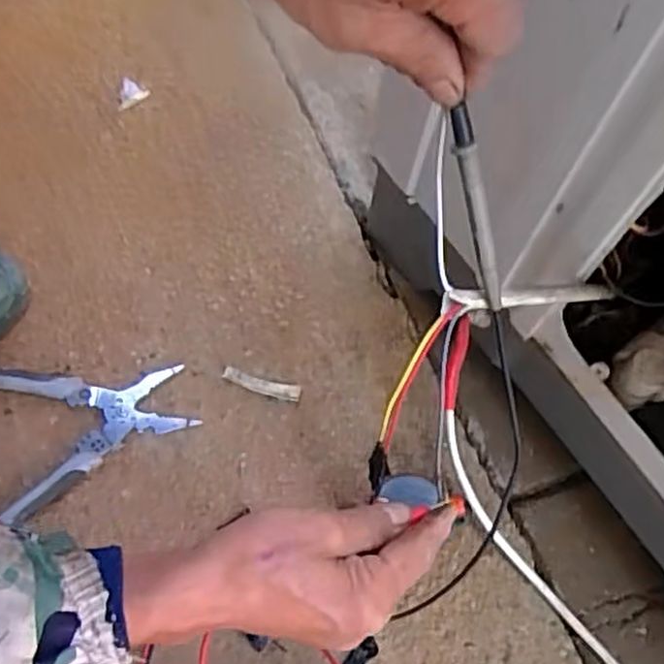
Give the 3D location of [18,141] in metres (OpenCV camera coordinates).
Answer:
(-0.315, -0.190, 0.726)

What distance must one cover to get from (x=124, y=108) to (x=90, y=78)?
5.4 centimetres

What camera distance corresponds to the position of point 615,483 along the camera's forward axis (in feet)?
1.94

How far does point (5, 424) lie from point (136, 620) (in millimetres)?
350

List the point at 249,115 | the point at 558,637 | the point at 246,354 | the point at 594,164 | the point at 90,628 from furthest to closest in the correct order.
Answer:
the point at 249,115 > the point at 246,354 > the point at 558,637 > the point at 594,164 > the point at 90,628

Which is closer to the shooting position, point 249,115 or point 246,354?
point 246,354

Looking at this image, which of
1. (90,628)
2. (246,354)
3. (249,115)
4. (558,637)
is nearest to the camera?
(90,628)

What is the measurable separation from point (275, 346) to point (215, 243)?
12.1cm

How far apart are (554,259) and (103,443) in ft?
1.23

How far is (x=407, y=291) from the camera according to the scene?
694 millimetres

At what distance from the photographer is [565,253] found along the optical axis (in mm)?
469

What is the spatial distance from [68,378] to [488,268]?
1.262 ft

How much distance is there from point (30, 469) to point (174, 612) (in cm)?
32.9

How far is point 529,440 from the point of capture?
629 millimetres

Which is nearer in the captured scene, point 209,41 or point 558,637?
point 558,637

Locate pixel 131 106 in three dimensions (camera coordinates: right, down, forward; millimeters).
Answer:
(-206, -228, 754)

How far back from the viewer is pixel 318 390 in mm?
635

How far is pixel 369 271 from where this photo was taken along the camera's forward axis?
27.37 inches

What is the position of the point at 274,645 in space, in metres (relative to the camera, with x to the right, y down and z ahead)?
(-0.044, 0.243, 0.531)

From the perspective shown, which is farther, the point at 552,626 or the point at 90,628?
the point at 552,626

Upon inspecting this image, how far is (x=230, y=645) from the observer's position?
0.53 m

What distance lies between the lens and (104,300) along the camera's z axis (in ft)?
2.15

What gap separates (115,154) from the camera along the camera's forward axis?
730 mm
